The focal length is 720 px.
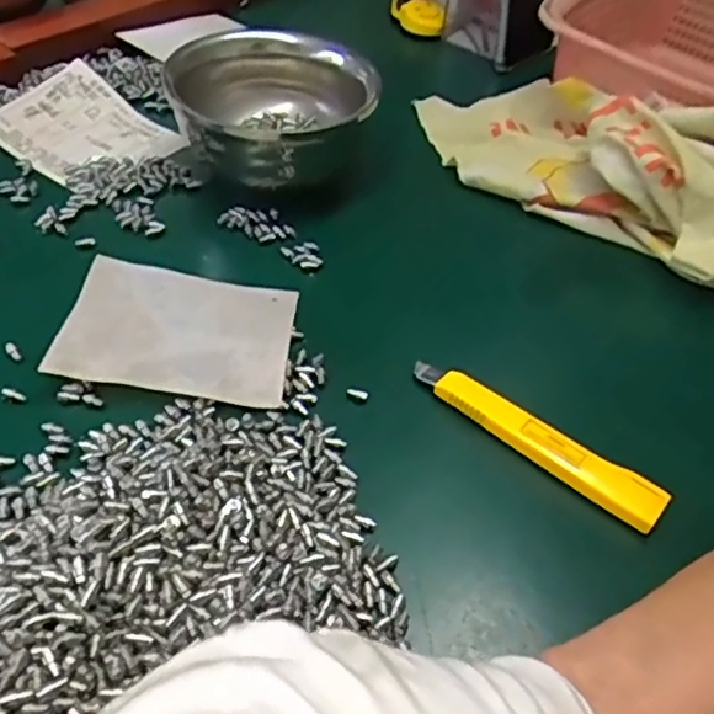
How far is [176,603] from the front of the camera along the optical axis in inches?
10.19

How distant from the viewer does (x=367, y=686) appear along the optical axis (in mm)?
177

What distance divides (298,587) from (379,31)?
0.52 metres

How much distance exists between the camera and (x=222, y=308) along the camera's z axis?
1.244ft

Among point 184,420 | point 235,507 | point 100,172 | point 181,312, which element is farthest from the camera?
point 100,172

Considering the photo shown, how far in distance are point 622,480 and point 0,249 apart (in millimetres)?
347

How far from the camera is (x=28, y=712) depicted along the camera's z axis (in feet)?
0.74

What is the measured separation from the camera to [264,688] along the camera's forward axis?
0.17 meters

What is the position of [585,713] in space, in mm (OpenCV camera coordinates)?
(63, 98, 199)

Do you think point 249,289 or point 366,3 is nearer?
point 249,289

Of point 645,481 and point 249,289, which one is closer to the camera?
point 645,481

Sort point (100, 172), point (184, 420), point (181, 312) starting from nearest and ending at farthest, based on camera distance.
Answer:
point (184, 420) < point (181, 312) < point (100, 172)

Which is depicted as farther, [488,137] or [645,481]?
[488,137]

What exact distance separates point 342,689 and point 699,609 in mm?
134

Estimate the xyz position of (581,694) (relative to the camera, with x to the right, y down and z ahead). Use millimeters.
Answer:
(64, 96, 204)

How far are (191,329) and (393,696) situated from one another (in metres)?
0.23

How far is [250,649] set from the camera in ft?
0.63

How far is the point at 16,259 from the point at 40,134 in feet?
0.41

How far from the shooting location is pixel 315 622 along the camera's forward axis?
0.27 meters

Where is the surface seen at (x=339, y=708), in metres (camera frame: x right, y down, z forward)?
(-0.004, 0.082, 0.169)

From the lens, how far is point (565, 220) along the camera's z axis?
46.2cm

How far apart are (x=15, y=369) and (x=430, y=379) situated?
7.80 inches

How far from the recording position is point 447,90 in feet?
2.08
